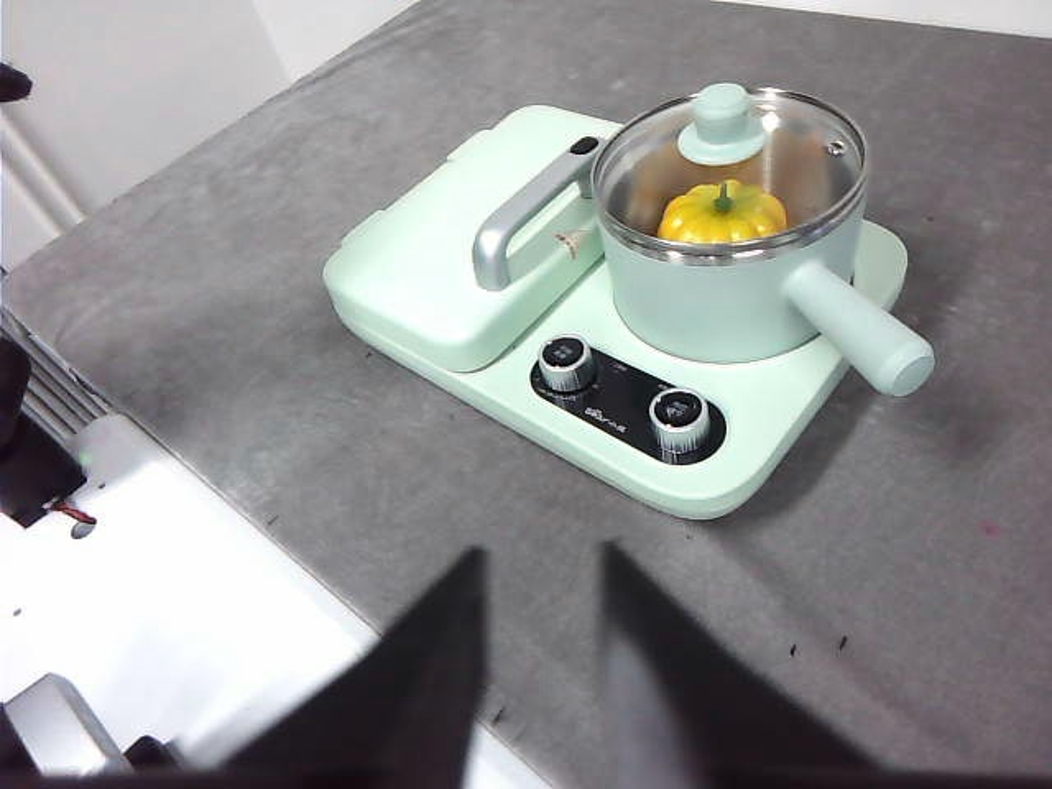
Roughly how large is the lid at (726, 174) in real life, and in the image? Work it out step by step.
Real span ≈ 15.6 cm
Edges: (594, 174), (865, 174)
Span in the image = 865 − 594 = 271 px
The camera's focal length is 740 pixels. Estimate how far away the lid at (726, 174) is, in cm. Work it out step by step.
Distance from the camera = focal length × real span ÷ span in the image = 740 × 15.6 ÷ 271 = 42.6 cm
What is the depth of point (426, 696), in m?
0.081
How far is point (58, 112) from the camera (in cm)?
134.2
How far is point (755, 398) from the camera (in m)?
0.434
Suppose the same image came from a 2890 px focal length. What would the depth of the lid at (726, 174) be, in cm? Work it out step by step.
Distance from the camera = focal length × real span ÷ span in the image = 2890 × 15.6 ÷ 271 = 166.4 cm
